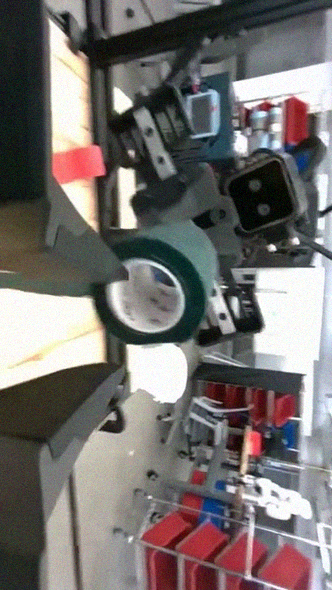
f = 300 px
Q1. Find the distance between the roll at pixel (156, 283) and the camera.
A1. The distance from the camera to the roll at pixel (156, 283) comes out to 12 cm.

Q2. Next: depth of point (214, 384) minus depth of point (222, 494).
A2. The difference in camera distance, point (214, 384) minus point (222, 494), is 133 cm.

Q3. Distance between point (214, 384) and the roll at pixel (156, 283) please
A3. A straight line from point (214, 384) to the roll at pixel (156, 283) would be 431 cm long.

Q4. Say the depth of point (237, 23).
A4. Point (237, 23) lies at roughly 47 cm from the camera.

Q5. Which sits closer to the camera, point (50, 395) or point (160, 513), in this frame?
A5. Between point (160, 513) and point (50, 395), the nearer to the camera turns out to be point (50, 395).

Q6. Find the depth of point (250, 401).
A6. The camera sees point (250, 401) at a depth of 394 cm.

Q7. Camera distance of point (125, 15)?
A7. From the look of it, point (125, 15) is 219 cm from the camera.

